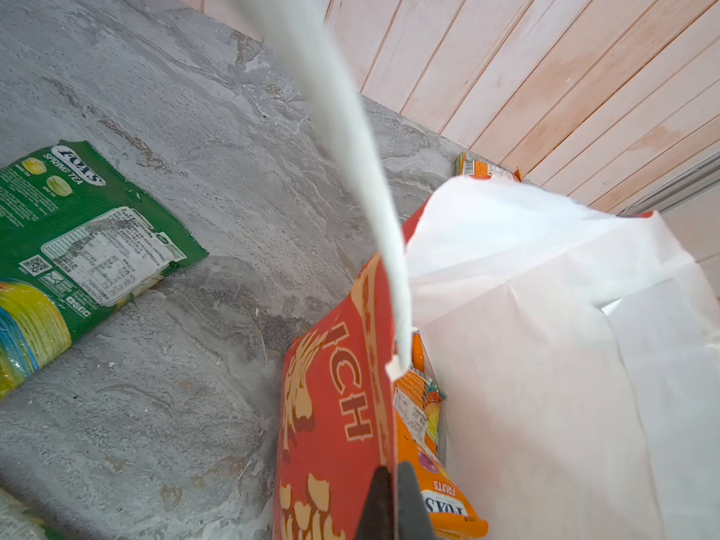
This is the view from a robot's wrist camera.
| the surface at (216, 456) distance to camera (m) | 0.272 |
| lens-to-surface at (477, 180) distance (m) | 0.125 |
| farther one between the surface at (373, 96) and the surface at (5, 40) | surface at (373, 96) |
| distance camera to the surface at (298, 433) (m) | 0.177 |
| range to the surface at (30, 397) (m) | 0.250 |
| the surface at (30, 397) to the surface at (713, 118) dist (m) | 0.914 |
| depth reading for the surface at (713, 118) (m) | 0.518 |
